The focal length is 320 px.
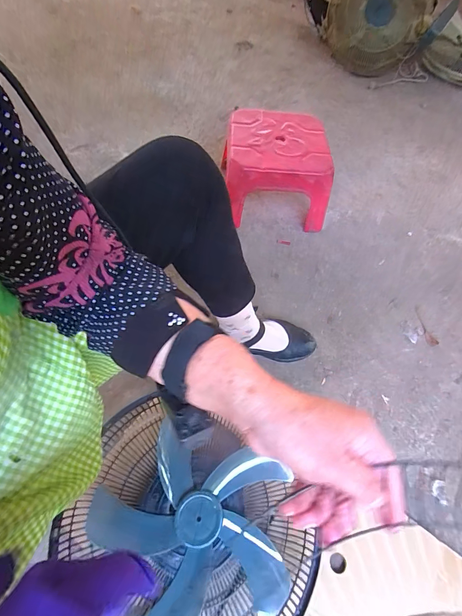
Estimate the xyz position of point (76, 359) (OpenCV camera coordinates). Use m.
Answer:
(-0.182, 0.061, 0.390)

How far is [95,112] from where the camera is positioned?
1185 mm

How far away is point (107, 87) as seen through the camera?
1148 millimetres

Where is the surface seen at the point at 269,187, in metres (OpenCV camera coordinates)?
(0.100, -0.314, 0.813)

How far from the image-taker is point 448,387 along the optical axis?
72.3 centimetres

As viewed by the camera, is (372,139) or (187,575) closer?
(187,575)

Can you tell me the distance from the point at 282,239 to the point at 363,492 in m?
0.767

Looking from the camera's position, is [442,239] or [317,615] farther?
[442,239]

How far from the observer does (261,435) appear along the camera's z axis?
0.221 m

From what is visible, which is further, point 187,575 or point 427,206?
point 427,206

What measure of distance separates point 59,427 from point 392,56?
1.936m

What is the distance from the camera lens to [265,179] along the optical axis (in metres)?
0.792

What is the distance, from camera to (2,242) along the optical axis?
203 mm

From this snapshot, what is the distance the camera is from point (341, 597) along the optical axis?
53.0cm

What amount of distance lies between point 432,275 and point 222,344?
85.3cm

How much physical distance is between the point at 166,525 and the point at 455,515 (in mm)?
536

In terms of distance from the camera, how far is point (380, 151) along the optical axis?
117.4 centimetres

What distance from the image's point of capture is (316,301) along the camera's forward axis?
0.819 meters

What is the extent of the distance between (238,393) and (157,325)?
0.315ft

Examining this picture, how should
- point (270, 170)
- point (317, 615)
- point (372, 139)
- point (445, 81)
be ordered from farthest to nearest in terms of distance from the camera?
point (445, 81) → point (372, 139) → point (270, 170) → point (317, 615)

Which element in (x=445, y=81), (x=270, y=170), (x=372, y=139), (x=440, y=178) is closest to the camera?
(x=270, y=170)

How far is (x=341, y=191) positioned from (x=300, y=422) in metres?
1.005

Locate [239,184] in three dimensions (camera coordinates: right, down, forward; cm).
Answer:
(2.4, -32.5, 82.0)
